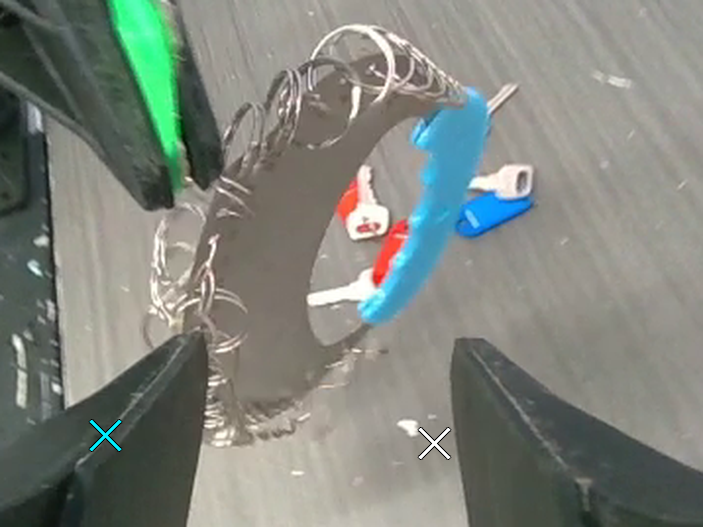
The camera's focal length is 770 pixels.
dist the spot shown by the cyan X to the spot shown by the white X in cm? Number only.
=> 31.1
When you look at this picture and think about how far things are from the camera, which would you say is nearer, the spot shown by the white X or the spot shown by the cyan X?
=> spot shown by the cyan X
